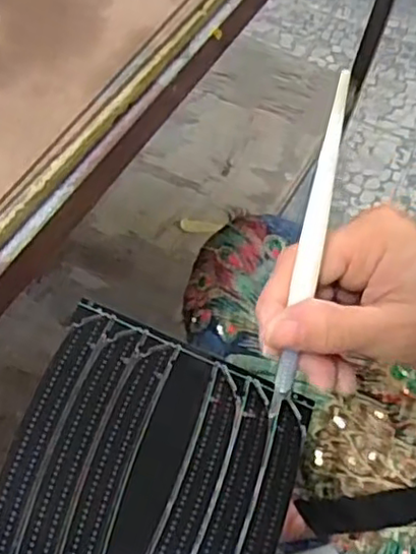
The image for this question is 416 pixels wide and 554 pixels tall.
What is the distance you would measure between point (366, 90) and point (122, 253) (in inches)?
31.66

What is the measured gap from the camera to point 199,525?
0.279 metres

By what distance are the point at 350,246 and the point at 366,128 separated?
3.836 ft

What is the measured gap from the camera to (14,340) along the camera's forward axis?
0.802m

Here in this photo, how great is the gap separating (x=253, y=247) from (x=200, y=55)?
0.711 feet

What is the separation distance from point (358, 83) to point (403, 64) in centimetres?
47.6

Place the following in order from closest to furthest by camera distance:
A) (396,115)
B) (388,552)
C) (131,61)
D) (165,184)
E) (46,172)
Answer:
(46,172) → (131,61) → (388,552) → (165,184) → (396,115)

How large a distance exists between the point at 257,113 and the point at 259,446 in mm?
821

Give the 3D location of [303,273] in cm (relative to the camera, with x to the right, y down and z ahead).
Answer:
(3.9, -0.1, 28.3)

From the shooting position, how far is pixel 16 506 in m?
0.258

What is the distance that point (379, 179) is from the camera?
1.327m

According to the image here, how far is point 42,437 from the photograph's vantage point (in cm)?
27.5

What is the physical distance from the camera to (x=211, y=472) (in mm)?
291

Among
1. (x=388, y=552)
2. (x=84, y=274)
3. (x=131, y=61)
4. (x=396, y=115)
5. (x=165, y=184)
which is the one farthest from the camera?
(x=396, y=115)

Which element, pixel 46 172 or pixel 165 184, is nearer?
pixel 46 172

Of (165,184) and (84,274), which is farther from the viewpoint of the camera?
(165,184)

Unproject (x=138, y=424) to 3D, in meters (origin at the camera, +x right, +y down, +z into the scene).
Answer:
(-0.031, 0.065, 0.293)

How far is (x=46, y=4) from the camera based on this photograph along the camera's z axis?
36.0 cm

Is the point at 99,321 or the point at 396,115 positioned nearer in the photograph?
the point at 99,321

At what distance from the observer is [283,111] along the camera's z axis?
1.052 meters

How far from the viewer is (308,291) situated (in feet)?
0.926

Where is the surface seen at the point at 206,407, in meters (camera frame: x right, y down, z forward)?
(-0.001, 0.059, 0.305)

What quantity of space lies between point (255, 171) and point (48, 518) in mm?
773
